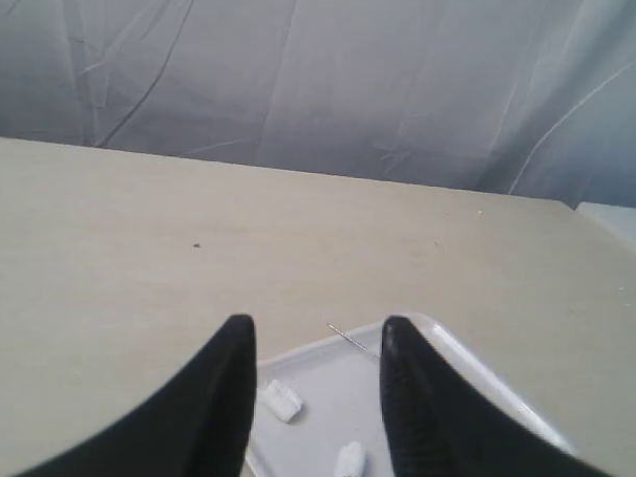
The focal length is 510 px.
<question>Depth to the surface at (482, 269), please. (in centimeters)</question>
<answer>68.3cm.</answer>
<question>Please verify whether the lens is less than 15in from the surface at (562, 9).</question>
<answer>No.</answer>
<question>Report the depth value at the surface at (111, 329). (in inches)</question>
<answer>15.6in.</answer>
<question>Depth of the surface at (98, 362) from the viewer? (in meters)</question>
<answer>0.369m.</answer>
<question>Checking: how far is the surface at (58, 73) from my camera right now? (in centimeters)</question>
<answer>64.5cm.</answer>
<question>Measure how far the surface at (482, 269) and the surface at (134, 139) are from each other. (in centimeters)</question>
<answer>51.4cm.</answer>
